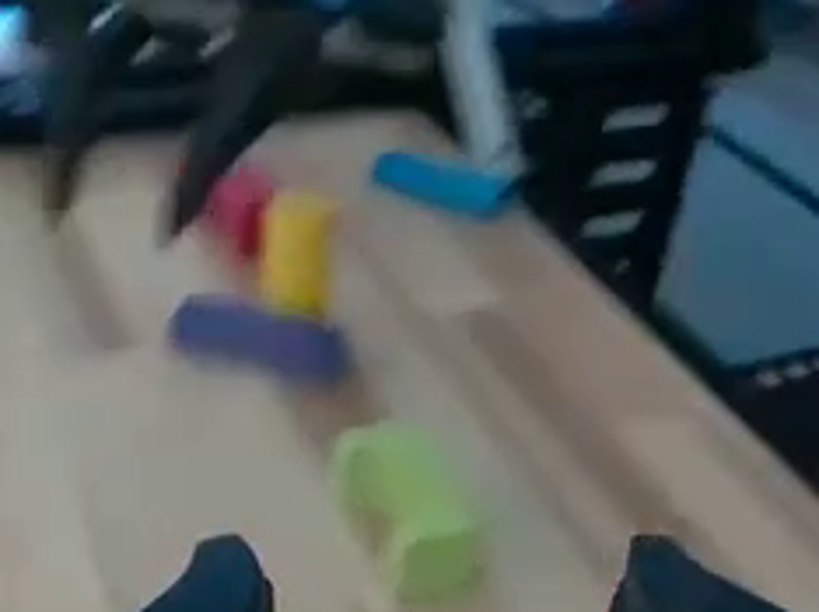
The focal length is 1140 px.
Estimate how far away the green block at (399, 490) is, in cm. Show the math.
Actual span ≈ 7.0 cm
Opposite edges: (361, 427), (460, 592)
Apparent span = √((460 - 361)² + (592 - 427)²) = 192 px
Depth = focal length · actual span / apparent span = 1140 · 7.0 / 192 = 41.6 cm
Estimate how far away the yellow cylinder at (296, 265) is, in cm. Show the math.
Actual span ≈ 5.4 cm
Opposite edges: (292, 312), (303, 193)
Apparent span = √((303 - 292)² + (312 - 193)²) = 120 px
Depth = focal length · actual span / apparent span = 1140 · 5.4 / 120 = 51.3 cm
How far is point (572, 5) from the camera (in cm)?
78.3
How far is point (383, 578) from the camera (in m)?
0.40
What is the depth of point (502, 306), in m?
0.55
